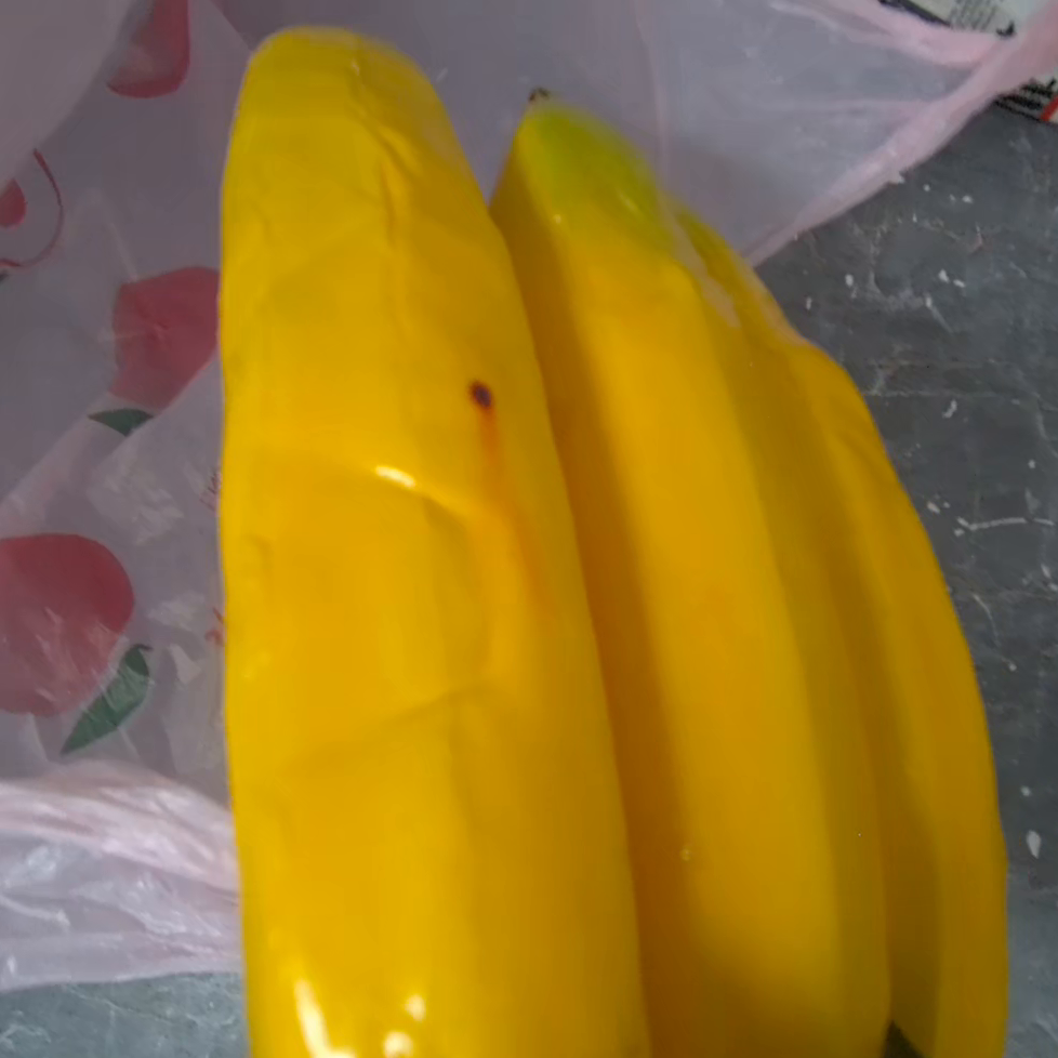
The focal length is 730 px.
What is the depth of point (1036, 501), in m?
0.237
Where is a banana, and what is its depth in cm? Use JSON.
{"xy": [442, 961], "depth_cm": 5.2}
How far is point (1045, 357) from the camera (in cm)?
24.2
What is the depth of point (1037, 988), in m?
0.222
